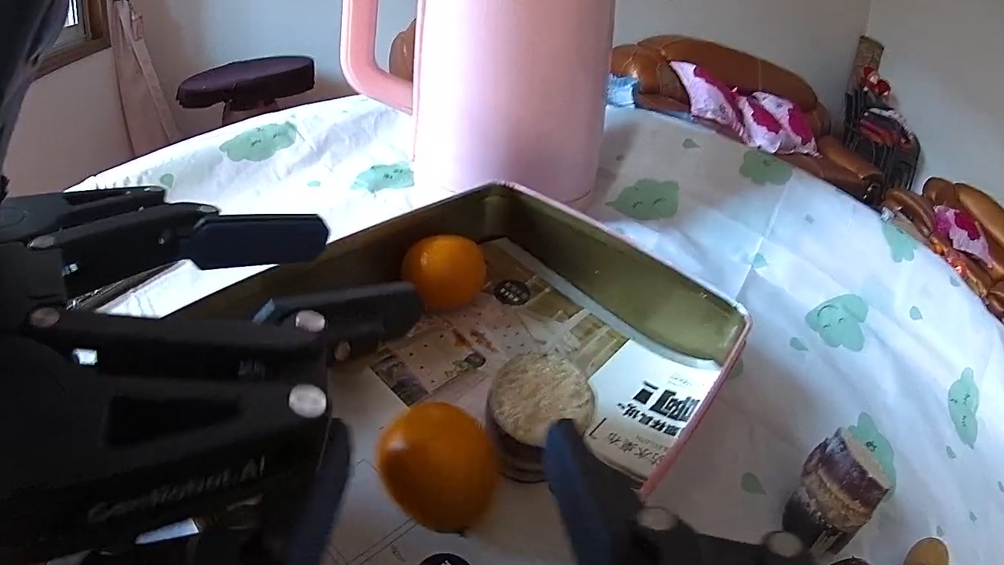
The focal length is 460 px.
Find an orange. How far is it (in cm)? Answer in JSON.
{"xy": [433, 458], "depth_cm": 12.3}
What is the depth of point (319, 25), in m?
1.873
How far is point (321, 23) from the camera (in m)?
1.867
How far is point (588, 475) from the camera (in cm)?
8.9
